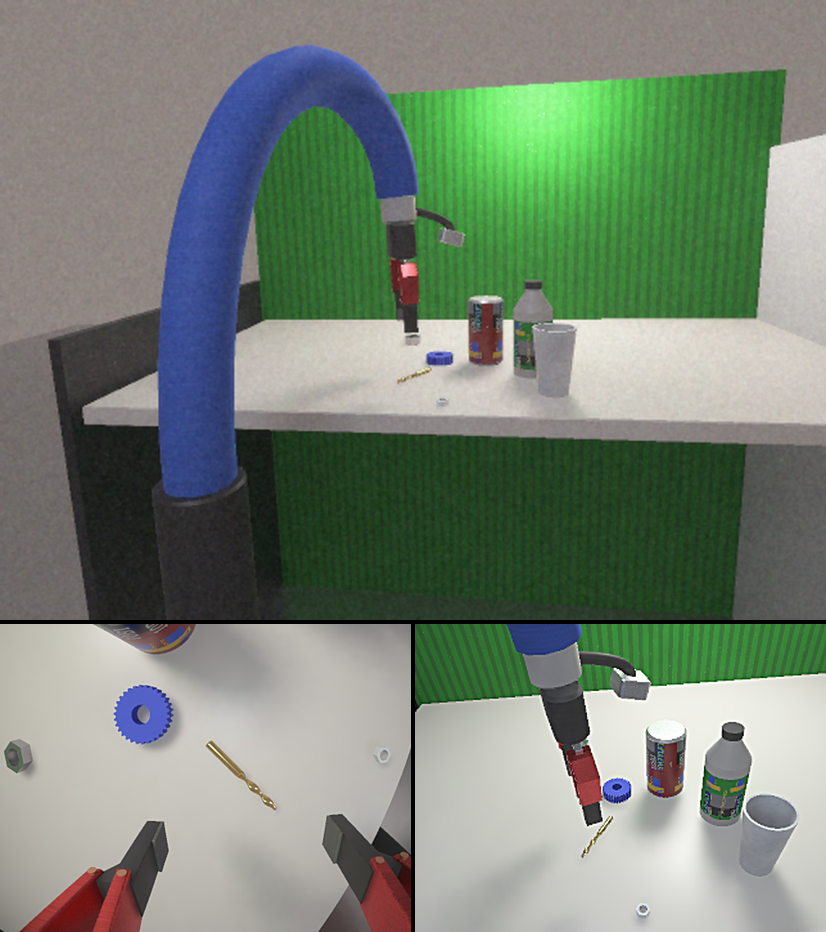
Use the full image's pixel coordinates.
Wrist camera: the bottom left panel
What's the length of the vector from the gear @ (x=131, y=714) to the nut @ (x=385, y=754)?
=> Around 0.249 metres.
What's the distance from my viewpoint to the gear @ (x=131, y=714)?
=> Approximately 0.208 metres.
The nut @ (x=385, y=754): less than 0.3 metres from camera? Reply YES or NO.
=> YES
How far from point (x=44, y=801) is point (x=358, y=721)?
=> Roughly 0.354 metres in a straight line.
